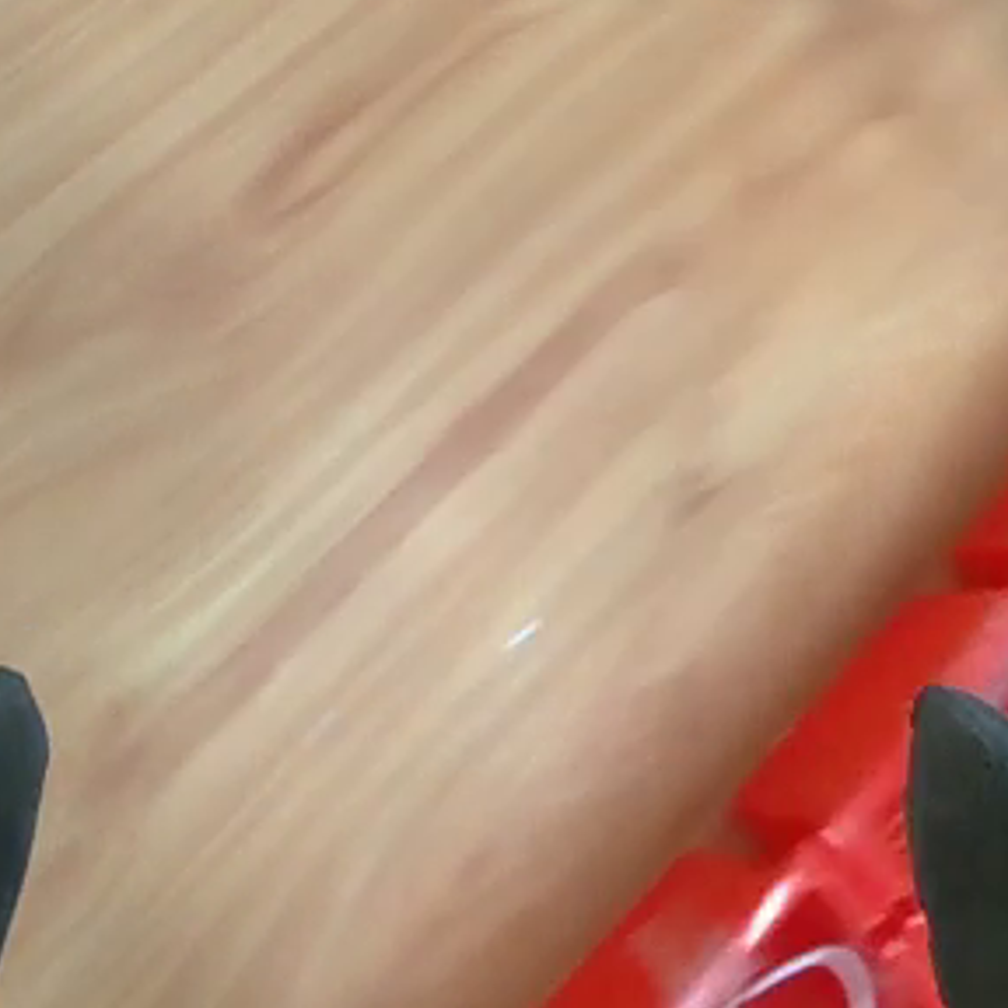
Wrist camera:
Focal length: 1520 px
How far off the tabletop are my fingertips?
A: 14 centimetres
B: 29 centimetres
B: 29 centimetres
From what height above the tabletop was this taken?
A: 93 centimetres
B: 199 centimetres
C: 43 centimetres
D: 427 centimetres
C: 43 centimetres
